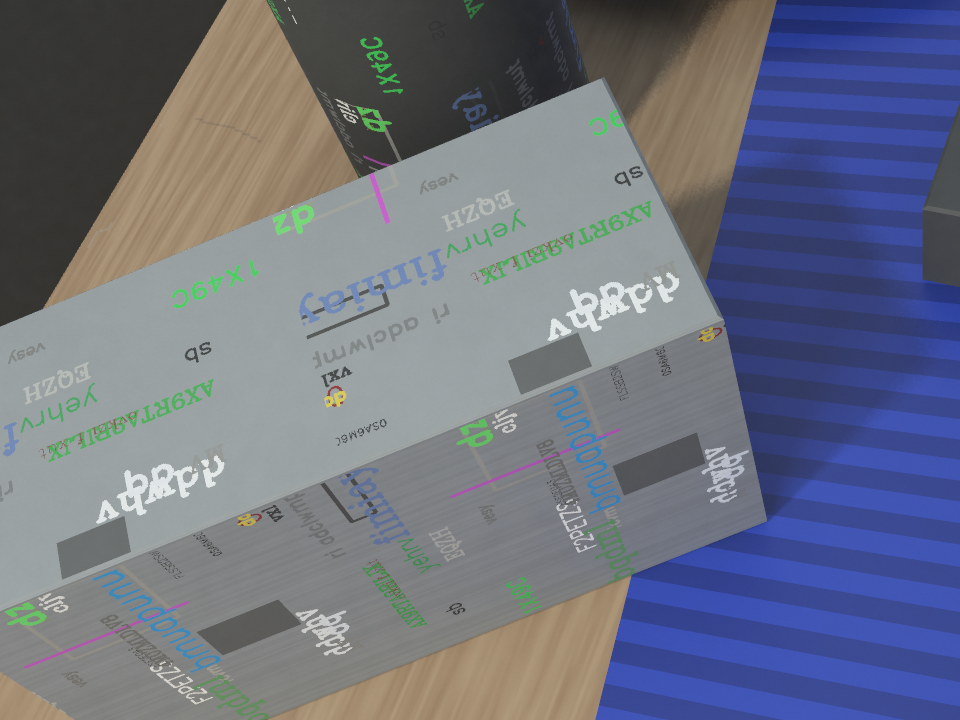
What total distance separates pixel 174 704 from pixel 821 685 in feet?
0.466

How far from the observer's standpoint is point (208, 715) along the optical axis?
0.341m

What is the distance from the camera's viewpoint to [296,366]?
0.950ft

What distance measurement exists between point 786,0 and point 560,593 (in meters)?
0.189

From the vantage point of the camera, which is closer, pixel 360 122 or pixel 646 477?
pixel 646 477

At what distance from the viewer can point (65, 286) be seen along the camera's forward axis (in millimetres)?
439

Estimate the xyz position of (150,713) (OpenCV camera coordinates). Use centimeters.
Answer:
(-7.3, 7.8, 33.1)

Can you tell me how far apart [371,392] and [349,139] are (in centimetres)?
12.4

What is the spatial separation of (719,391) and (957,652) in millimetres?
84

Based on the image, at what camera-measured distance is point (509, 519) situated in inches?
12.14

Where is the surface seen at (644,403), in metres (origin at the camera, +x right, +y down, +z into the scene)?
(0.032, 0.008, 0.287)

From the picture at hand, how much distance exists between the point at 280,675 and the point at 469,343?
0.330ft

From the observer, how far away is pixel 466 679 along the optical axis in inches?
13.58

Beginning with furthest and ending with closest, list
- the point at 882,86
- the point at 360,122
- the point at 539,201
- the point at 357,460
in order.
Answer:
the point at 882,86 → the point at 360,122 → the point at 539,201 → the point at 357,460

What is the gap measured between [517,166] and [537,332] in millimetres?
40

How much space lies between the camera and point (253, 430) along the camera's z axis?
0.284m

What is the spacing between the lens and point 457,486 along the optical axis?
29.2cm

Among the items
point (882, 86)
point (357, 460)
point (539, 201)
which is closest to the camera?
point (357, 460)

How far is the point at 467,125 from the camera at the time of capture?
1.213ft

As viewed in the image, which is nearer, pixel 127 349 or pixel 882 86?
pixel 127 349

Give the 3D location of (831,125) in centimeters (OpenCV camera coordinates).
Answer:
(9.4, -6.3, 39.9)

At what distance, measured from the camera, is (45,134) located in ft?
2.205

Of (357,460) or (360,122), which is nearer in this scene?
(357,460)
